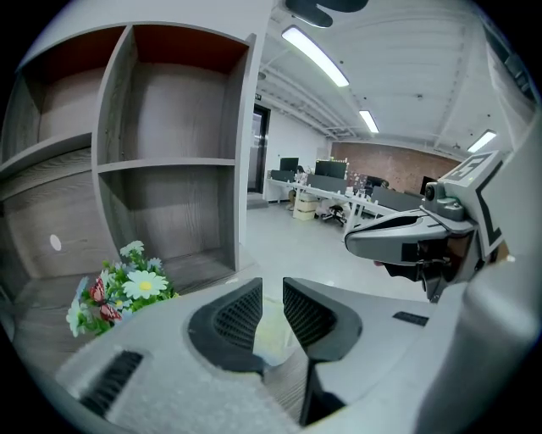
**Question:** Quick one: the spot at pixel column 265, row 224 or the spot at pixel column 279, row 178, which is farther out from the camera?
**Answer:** The spot at pixel column 279, row 178

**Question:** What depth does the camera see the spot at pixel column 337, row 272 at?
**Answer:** About 1.36m

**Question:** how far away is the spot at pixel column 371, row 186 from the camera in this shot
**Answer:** About 3.15m

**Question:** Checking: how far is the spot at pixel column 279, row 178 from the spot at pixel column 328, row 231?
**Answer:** About 1.69m

